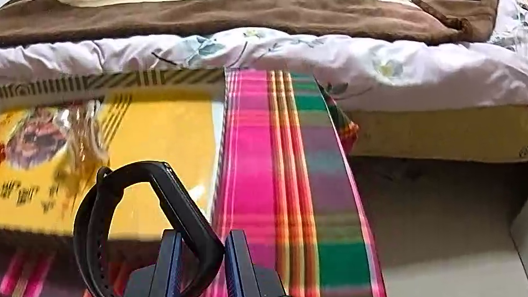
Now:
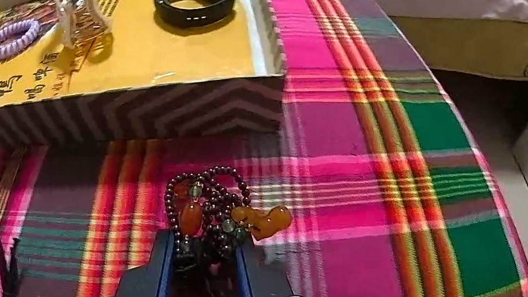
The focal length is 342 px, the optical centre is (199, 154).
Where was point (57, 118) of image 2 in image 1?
[61, 237]
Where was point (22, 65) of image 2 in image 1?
[40, 177]
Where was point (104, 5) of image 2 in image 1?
[107, 128]
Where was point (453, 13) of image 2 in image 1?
[447, 104]
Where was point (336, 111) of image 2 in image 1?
[260, 251]
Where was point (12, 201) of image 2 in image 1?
[28, 289]
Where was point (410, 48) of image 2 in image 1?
[349, 185]
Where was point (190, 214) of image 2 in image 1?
out of view
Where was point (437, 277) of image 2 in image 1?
out of view
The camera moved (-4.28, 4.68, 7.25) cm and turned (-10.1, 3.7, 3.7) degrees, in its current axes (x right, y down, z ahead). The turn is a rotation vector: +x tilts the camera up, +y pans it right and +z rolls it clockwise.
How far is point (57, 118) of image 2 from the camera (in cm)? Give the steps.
In image 1: (61, 237)
Lens distortion: too large to triangulate
Depth ≈ 15.5 cm
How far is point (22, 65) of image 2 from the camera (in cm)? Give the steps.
In image 1: (40, 177)
Lens distortion: too large to triangulate
Depth ≈ 22.5 cm
